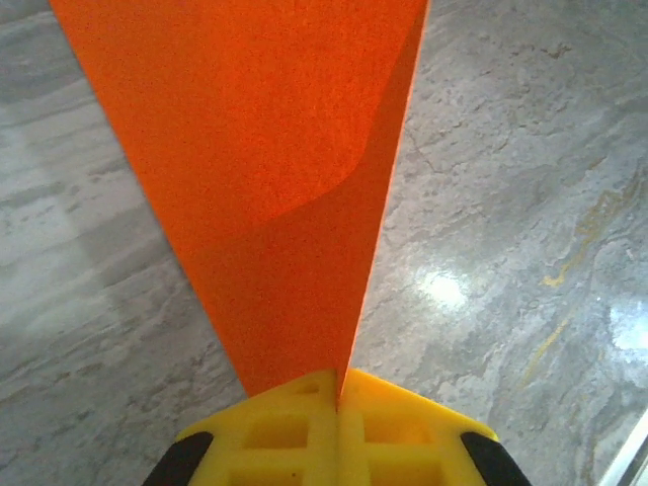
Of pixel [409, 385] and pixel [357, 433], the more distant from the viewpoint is pixel [409, 385].
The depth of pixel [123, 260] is 9.7 centimeters.
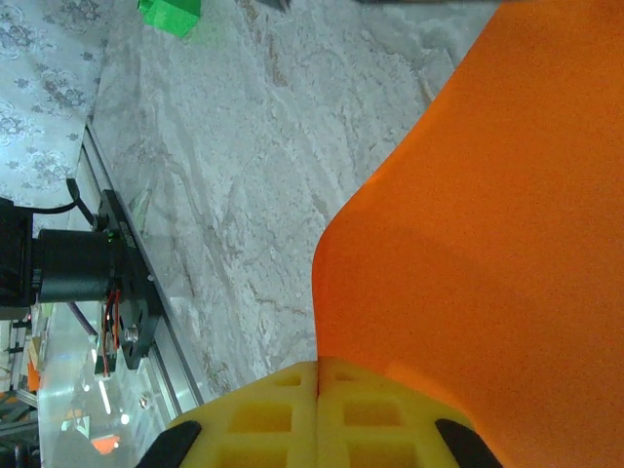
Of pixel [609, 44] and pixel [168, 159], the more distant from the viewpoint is pixel [168, 159].
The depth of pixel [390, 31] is 13.2 centimeters.
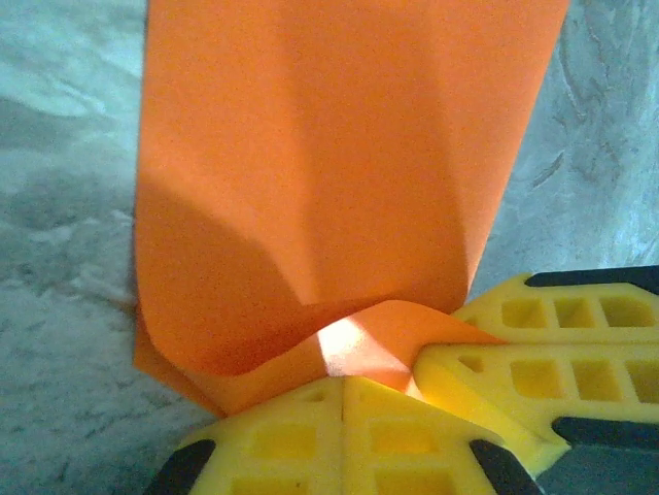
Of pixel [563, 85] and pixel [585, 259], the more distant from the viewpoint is pixel [585, 259].
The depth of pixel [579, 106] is 14.4 centimeters.
